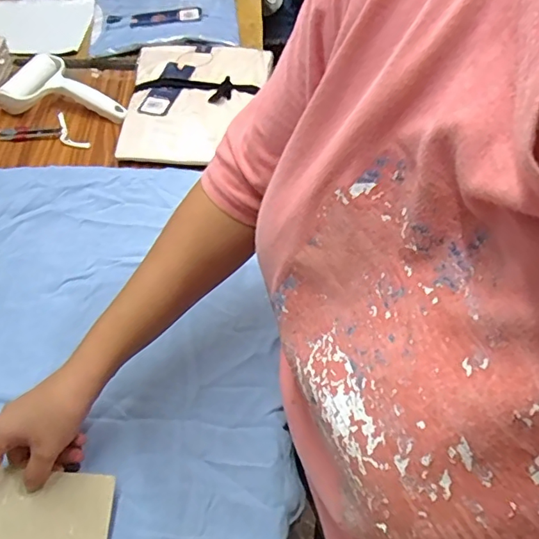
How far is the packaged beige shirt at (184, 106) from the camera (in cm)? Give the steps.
Edge pixels: (135, 72), (270, 72)
Actual size ~ 20.4 cm
Size in pixels = 270 - 135 = 135 px
Focal length ~ 500 px
Distance from the camera = focal length * actual size / size in pixels = 500 * 20.4 / 135 = 75.6 cm
